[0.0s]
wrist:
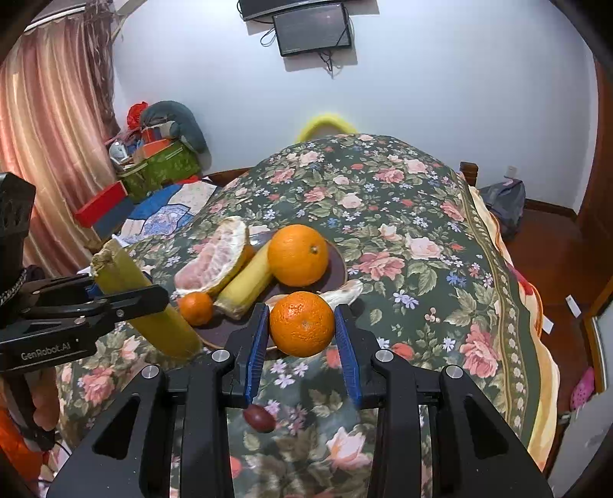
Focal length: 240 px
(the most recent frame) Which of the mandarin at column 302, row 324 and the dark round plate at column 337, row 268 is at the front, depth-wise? The mandarin.
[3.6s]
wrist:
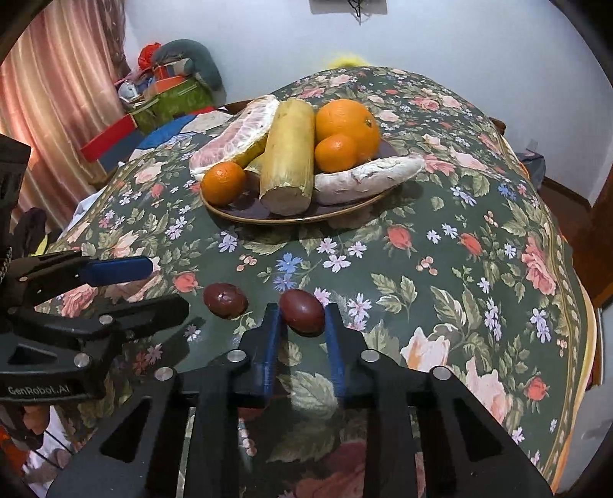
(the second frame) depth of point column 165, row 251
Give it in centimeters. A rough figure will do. 18 cm.
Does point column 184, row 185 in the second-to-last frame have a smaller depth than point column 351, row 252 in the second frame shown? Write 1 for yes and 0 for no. 0
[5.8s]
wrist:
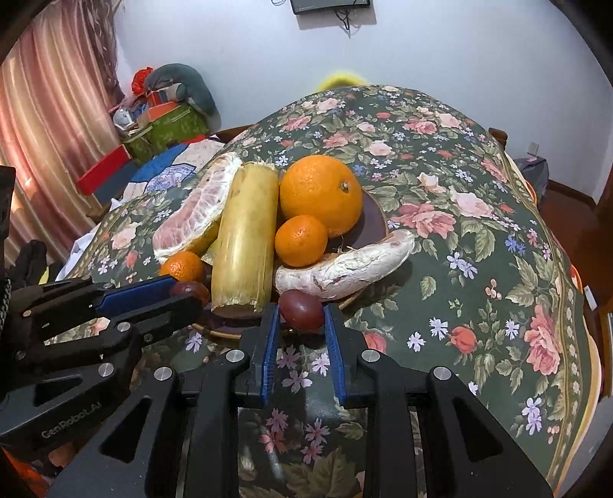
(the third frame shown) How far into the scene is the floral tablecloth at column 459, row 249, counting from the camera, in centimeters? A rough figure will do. 16 cm.
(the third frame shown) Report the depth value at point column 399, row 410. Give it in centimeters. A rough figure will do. 5 cm.
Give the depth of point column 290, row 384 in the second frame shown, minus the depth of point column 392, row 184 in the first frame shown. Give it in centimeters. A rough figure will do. -33 cm.
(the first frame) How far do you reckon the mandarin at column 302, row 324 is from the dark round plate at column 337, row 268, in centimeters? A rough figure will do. 16 cm.
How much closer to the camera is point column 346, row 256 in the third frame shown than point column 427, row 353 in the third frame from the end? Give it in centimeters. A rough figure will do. 6 cm.
